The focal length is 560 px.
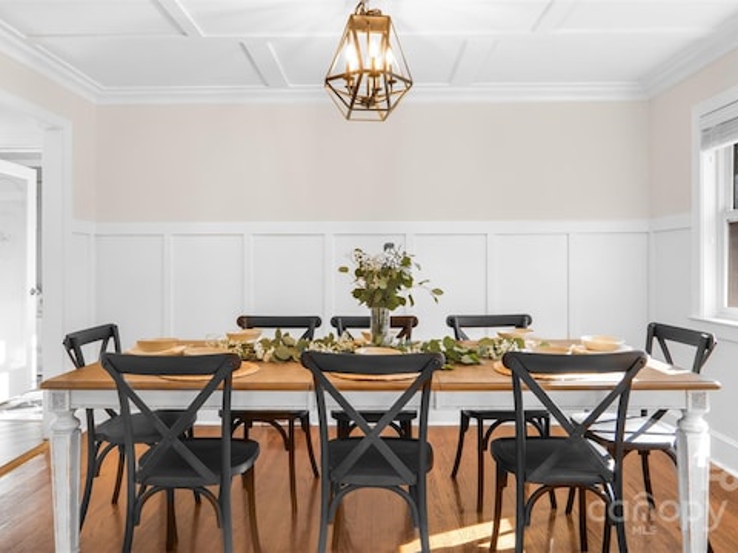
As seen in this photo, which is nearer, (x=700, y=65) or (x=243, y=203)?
(x=700, y=65)

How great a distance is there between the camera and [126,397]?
1.93 metres

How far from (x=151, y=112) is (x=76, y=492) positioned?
297 cm

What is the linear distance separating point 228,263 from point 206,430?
124 centimetres

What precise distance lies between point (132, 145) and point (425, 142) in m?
2.21

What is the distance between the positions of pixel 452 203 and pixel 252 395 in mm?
2568

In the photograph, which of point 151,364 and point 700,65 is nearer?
point 151,364

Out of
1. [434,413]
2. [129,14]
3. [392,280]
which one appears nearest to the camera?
[392,280]

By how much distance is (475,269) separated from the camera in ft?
13.7

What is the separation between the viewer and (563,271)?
4.17 m

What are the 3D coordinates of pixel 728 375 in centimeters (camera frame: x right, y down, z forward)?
(205, 57, 318)

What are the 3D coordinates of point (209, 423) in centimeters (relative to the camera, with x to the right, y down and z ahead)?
(-120, 111, 419)

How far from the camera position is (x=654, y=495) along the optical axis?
9.32 ft

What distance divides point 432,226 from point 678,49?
1904 millimetres

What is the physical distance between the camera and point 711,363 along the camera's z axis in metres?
3.34

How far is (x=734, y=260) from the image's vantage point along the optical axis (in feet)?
10.8

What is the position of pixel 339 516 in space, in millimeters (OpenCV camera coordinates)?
(-126, 1008, 2328)

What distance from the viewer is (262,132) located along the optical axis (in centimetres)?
417

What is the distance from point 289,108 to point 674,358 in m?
3.27

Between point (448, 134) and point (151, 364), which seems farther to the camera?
point (448, 134)

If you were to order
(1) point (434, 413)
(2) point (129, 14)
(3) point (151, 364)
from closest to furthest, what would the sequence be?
(3) point (151, 364), (2) point (129, 14), (1) point (434, 413)

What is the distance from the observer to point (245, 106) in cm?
417

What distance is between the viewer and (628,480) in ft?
9.91
